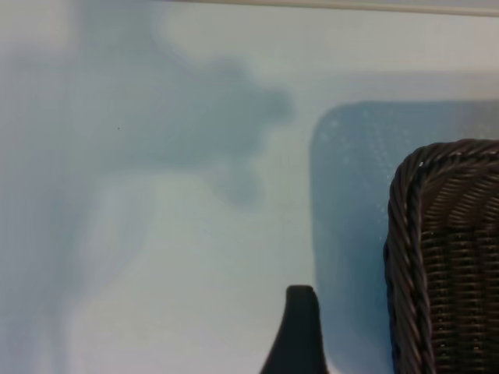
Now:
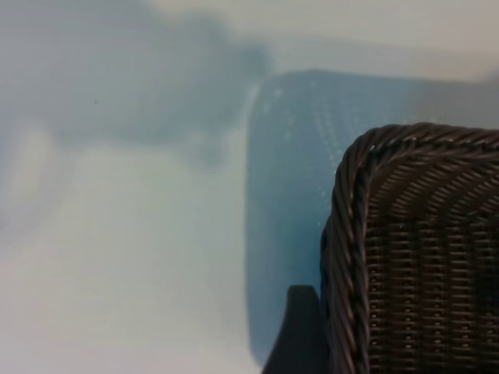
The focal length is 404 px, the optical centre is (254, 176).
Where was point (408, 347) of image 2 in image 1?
[475, 348]
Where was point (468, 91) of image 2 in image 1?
out of view
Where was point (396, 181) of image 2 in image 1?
[449, 194]
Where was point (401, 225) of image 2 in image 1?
[460, 235]
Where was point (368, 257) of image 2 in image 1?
[429, 264]
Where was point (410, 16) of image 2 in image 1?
[449, 45]
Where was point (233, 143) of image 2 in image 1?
[297, 170]
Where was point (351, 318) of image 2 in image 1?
[414, 313]
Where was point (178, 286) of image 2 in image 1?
[260, 295]
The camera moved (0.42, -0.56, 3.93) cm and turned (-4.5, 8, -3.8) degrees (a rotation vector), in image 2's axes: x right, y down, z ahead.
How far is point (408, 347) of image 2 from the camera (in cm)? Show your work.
In image 1: (475, 348)
Lens distortion: small
Without the rotation = (475, 348) rotated by (4.5, -8, 3.8) degrees = (392, 314)
Disparity in y = 314 - 347 = -33 px
Pixels from centre = 314 - 176 = 138 px
Depth = (focal length × move down - pixels from centre × move ahead) / disparity = (404 × (-0.56) - 138 × 3.93) / (-33) = (-226.24 - 542.34) / (-33) = -768.58 / (-33) = 23.3 cm
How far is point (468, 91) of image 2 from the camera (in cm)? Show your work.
In image 1: out of view, so can't triangulate
Depth ≈ 28.1 cm
